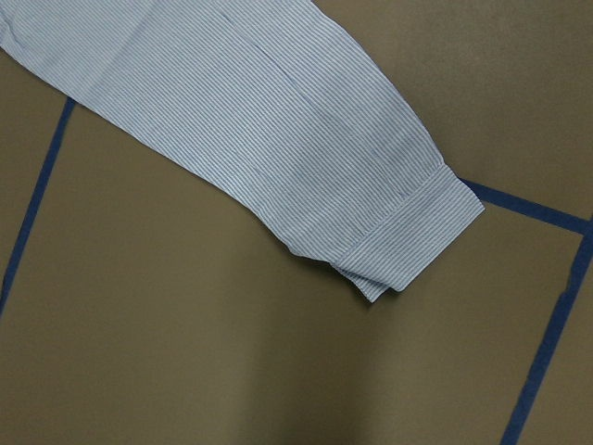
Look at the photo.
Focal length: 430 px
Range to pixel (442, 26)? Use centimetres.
30.3 centimetres
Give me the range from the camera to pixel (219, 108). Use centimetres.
32.9 centimetres
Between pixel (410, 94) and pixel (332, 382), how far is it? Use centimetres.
21.6 centimetres
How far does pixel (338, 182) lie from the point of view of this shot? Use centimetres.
31.6 centimetres
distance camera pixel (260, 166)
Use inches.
12.7 inches
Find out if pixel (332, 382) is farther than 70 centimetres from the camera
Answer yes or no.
no
